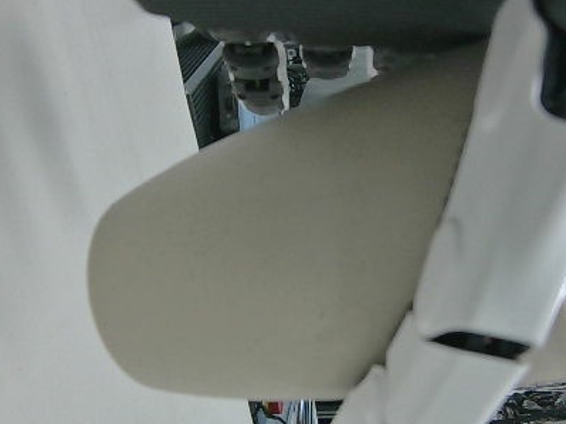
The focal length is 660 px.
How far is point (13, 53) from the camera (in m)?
0.285
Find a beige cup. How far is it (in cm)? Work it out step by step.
Position in the image: (268, 255)
Opposite edges: (265, 124), (366, 370)
Span in the image = sqrt((366 - 265)**2 + (370 - 124)**2) = 266 px
Real span ~ 5.1 cm
Depth = focal length * real span / span in the image = 660 * 5.1 / 266 = 12.7 cm
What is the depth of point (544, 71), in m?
0.078
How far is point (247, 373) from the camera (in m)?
0.125
